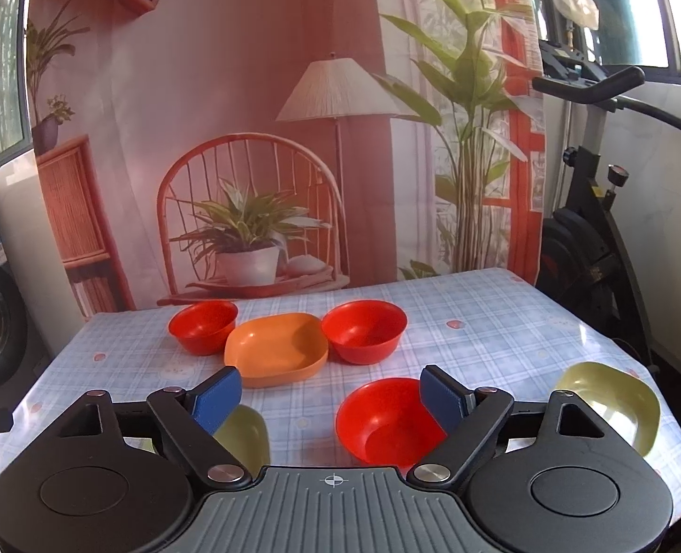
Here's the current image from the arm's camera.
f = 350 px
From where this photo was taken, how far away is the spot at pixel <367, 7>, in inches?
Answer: Close to 21.2 in.
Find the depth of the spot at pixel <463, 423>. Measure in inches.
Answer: 2.9 in from the camera.
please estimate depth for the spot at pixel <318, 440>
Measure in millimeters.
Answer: Looks like 348 mm.
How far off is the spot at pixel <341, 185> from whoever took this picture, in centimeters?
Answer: Estimated at 69.7 cm.
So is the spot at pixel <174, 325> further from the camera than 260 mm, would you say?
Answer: yes
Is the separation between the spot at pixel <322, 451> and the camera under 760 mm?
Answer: yes
